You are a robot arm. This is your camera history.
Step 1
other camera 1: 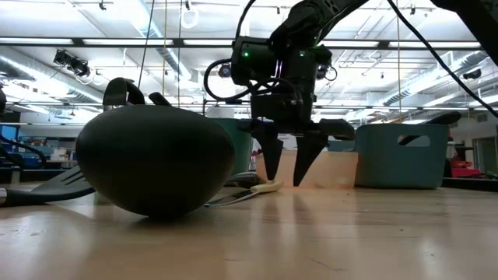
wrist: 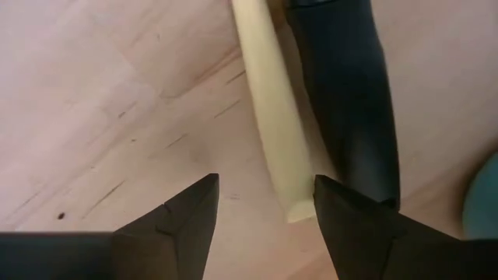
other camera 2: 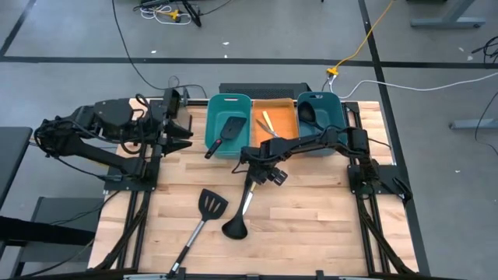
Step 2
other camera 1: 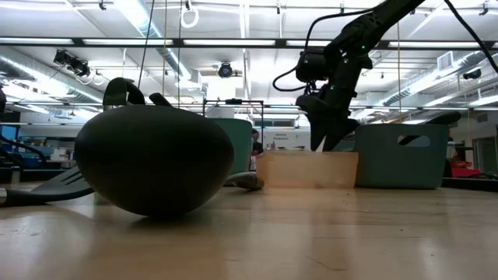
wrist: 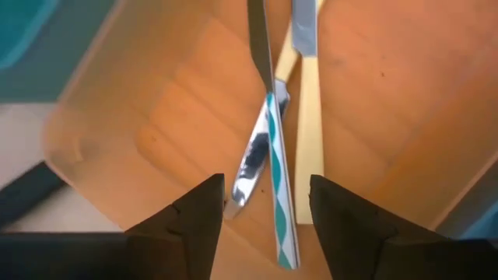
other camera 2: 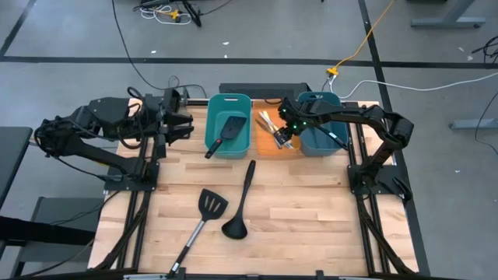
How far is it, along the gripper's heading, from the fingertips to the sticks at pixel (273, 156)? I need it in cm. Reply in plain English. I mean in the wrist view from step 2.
Ignoring sideways offset, the sticks at pixel (273, 156) are ahead of the fingertips along the gripper's pointing direction by 6.5 cm.
